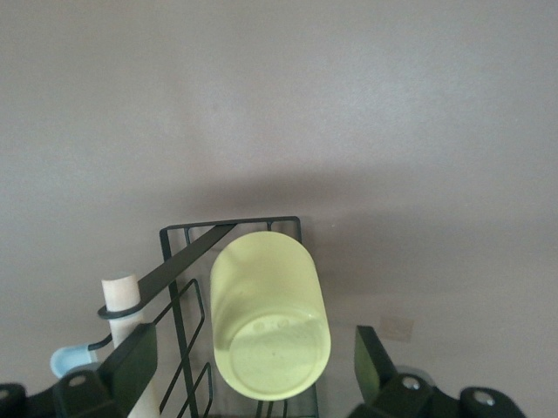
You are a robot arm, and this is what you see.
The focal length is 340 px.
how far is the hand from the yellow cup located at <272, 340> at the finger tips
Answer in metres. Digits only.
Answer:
0.008
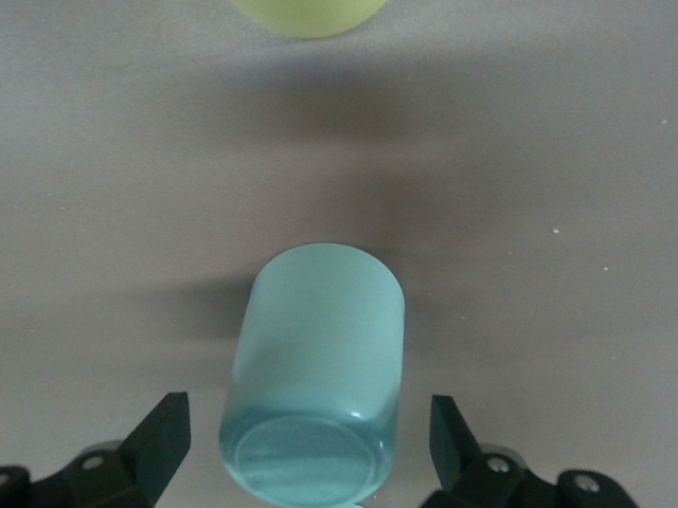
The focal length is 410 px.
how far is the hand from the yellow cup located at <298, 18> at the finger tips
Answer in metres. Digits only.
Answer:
0.142
